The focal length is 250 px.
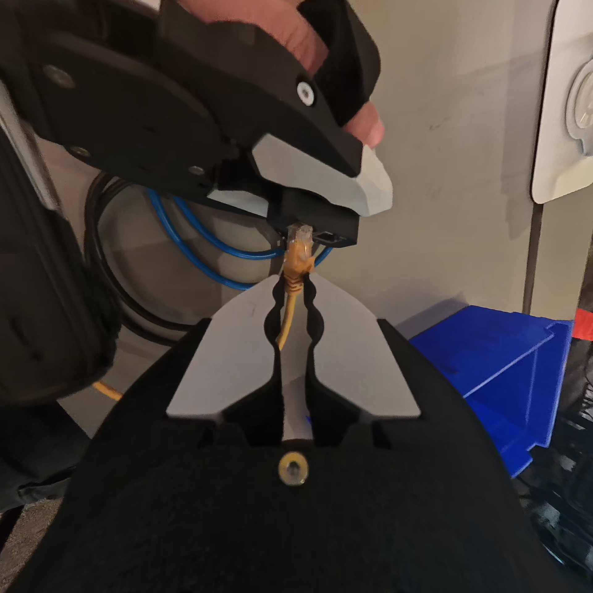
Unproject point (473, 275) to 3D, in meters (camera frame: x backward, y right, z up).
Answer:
(-0.343, 0.244, 0.028)

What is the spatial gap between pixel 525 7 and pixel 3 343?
0.471 metres

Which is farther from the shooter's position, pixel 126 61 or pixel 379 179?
pixel 379 179

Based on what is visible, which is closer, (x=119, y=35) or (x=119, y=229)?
(x=119, y=35)

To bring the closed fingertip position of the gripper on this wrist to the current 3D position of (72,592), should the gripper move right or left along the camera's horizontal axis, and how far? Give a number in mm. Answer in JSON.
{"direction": "left", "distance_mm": 32}

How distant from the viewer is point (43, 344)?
0.060 m

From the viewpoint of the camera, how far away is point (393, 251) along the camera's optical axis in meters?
0.277

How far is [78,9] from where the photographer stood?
5.2cm

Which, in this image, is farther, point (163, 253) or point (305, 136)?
point (163, 253)

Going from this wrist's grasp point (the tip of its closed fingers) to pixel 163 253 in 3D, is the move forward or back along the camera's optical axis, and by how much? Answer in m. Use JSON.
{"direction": "forward", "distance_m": 0.047}

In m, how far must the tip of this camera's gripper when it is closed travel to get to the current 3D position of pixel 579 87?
0.457

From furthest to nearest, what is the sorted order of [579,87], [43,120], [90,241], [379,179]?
[579,87] > [90,241] > [379,179] > [43,120]

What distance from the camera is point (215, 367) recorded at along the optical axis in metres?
0.075

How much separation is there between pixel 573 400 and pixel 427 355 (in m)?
3.684

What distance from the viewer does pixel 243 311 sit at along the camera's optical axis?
0.322ft

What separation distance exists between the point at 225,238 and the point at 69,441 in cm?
31.2

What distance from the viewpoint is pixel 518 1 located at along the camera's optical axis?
24.8cm

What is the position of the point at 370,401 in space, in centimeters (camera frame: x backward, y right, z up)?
(-6.6, 2.0, -2.8)

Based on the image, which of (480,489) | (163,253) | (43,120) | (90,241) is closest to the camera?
(480,489)

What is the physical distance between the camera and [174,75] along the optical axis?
0.063 m

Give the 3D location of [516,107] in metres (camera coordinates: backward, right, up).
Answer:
(-0.286, 0.253, 0.218)

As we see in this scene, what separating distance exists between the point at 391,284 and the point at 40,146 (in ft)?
1.012

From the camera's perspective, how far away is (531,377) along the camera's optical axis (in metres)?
0.326

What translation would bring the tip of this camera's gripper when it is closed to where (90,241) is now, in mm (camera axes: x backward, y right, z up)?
(-17, -132, 26)

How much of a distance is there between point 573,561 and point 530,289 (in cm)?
371.2

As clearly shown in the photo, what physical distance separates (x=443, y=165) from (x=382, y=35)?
13.1 cm

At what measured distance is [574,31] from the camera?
282 mm
